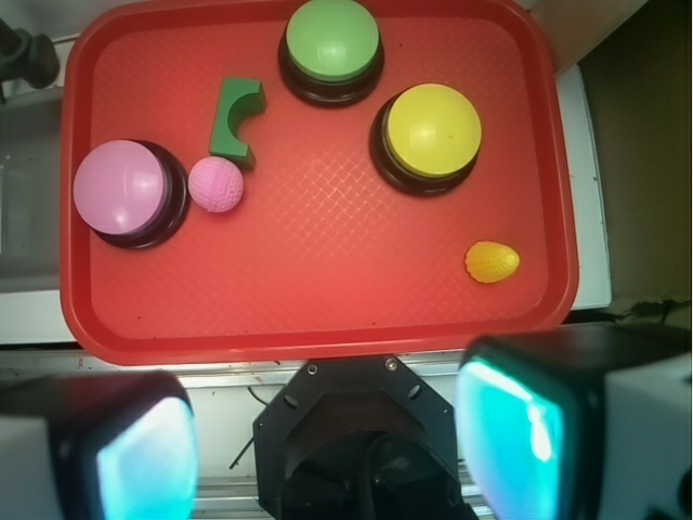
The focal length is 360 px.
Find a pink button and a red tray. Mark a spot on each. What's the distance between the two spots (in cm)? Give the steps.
Pink button: pixel (122, 187), depth ≈ 25.1 cm
Red tray: pixel (326, 314), depth ≈ 28.4 cm
Gap across the image ≈ 17.5 cm
Depth gap = 28.4 - 25.1 = 3.3 cm
Distance = √(gap across the image² + depth gap²) = √(17.5² + 3.3²) = 17.8 cm
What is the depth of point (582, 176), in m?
0.30
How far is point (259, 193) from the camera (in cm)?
28.9
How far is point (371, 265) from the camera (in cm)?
28.8
